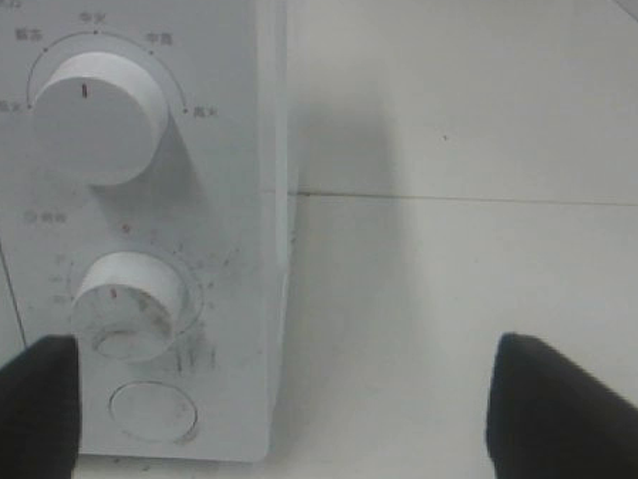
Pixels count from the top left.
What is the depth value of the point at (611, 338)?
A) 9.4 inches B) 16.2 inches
B) 16.2 inches
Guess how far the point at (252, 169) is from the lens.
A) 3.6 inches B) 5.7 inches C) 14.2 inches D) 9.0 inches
D) 9.0 inches
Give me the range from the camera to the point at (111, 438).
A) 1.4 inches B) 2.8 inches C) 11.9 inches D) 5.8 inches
C) 11.9 inches
